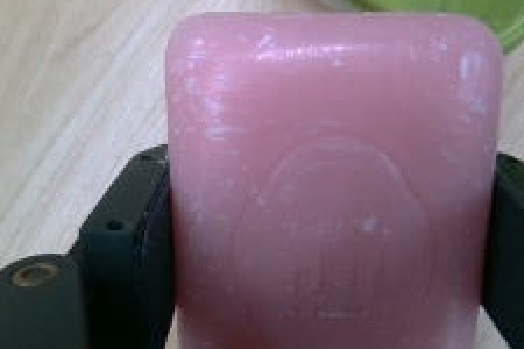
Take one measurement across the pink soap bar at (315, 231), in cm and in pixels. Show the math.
Physical size ≈ 4.8 cm
Edge pixels: (175, 231), (485, 231)
Size in the image = 485 − 175 = 310 px
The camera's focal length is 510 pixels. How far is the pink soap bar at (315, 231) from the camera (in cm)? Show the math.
Distance from the camera = focal length × physical size / size in the image = 510 × 4.8 / 310 = 7.9 cm
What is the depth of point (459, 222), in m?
0.08
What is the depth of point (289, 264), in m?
0.08
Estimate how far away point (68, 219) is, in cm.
18.9
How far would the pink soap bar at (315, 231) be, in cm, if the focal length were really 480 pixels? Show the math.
Distance from the camera = focal length × physical size / size in the image = 480 × 4.8 / 310 = 7.4 cm
